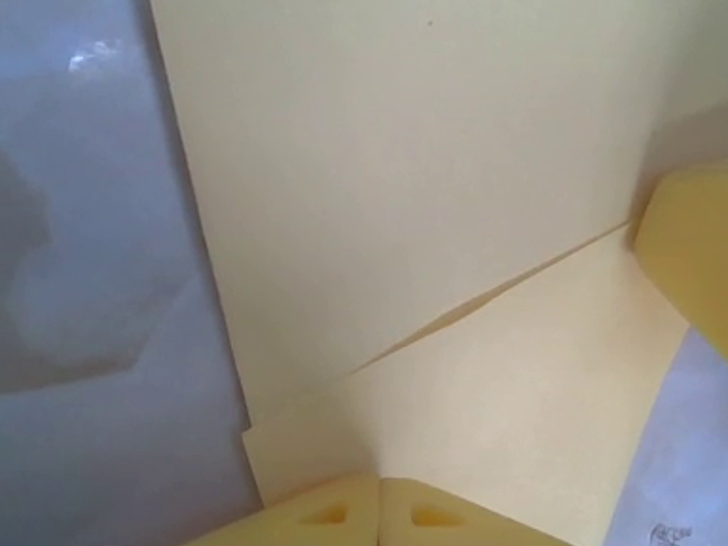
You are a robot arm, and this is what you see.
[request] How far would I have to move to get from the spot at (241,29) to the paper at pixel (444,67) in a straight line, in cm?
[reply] 2.5 cm.
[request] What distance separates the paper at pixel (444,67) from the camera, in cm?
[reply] 8.6 cm.
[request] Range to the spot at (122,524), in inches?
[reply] 3.1 in.
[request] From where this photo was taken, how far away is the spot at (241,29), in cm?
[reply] 7.2 cm.
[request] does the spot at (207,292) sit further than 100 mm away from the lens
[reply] No.
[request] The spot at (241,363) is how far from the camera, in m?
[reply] 0.081 m.
